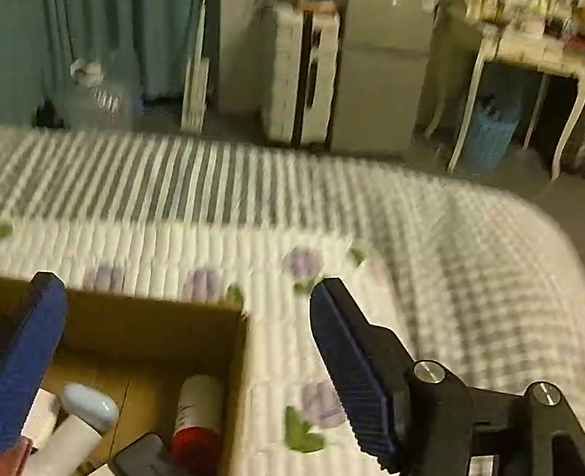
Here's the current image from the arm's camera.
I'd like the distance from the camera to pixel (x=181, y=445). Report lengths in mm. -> 288
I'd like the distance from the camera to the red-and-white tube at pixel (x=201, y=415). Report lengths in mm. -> 307
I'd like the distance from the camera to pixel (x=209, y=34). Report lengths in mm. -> 1985
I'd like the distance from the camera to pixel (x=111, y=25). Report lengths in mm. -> 1910
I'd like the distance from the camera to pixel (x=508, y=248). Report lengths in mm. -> 505
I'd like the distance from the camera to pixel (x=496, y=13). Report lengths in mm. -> 1708
